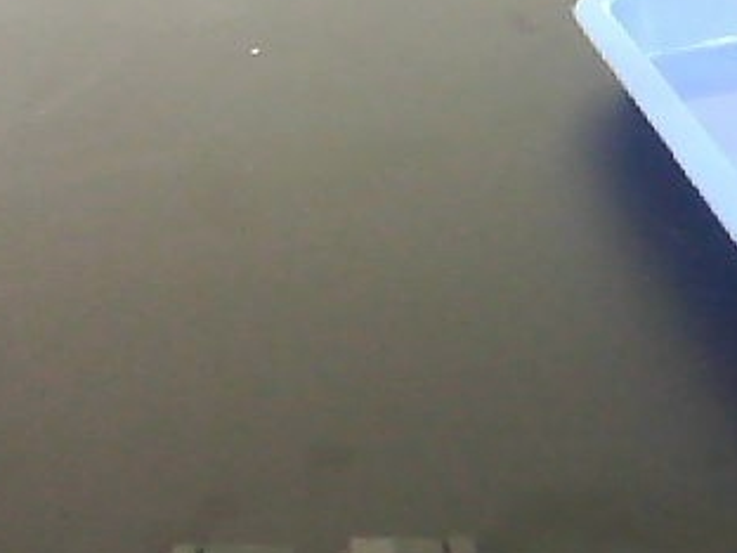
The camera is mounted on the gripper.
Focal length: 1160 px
From the camera's viewpoint, is the surface at (107, 287) closer in than the surface at (655, 369)? Answer in JSON.
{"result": false}
Does the surface at (364, 145) or the surface at (5, 324) sit farther from the camera? Answer in JSON.
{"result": "surface at (364, 145)"}
Depth-wise, the surface at (598, 168) or the surface at (714, 296): which comes first? Answer in JSON.
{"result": "surface at (714, 296)"}
i need the depth for the surface at (209, 194)
(Unit: cm) Answer in JSON.
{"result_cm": 44.8}
How far are the surface at (714, 296) and the surface at (209, 194) from each other? (Unit: cm) Answer in JSON.
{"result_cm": 19.3}
How far apart, point to point, are the surface at (364, 145) and the surface at (5, 324)? (Unit: cm) Answer in JSON.
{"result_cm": 15.9}
